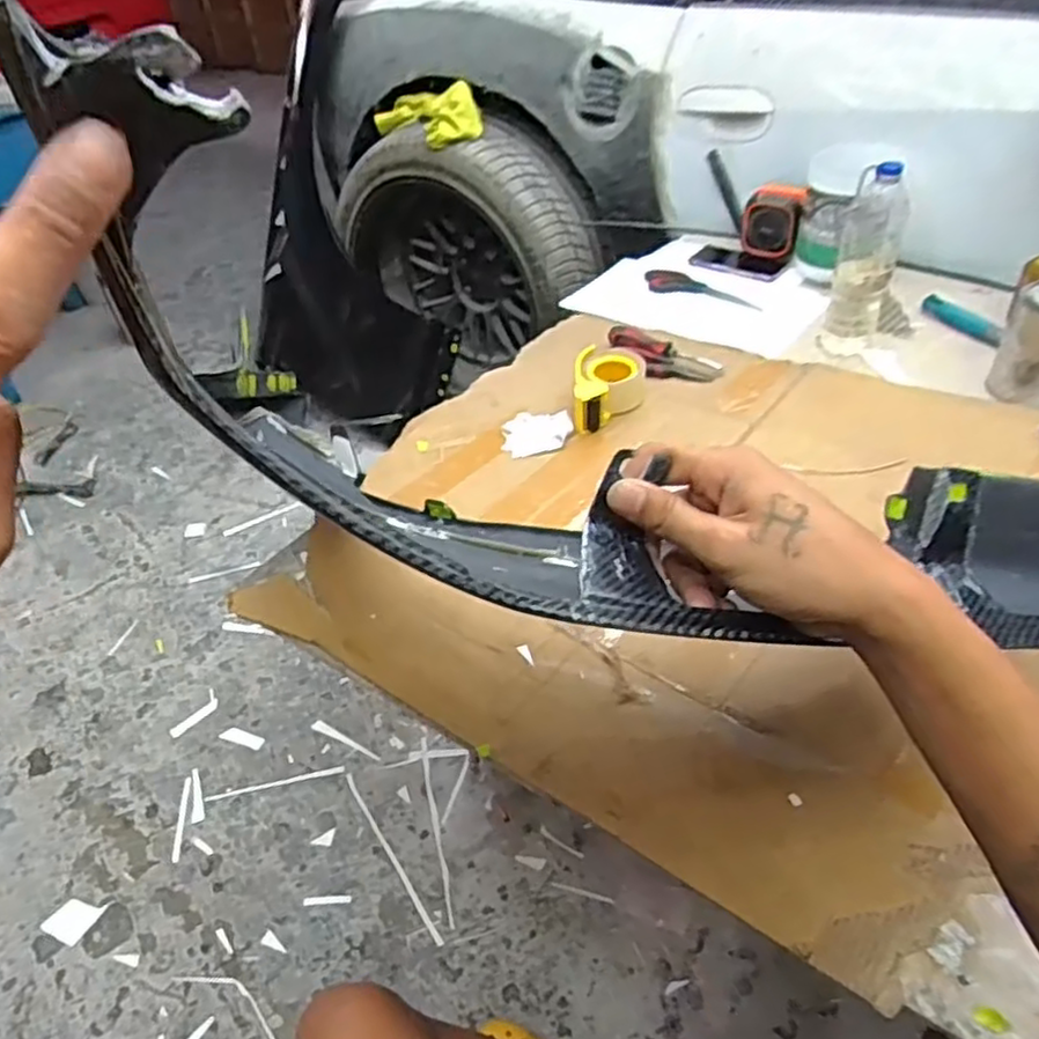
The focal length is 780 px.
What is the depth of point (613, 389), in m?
1.079
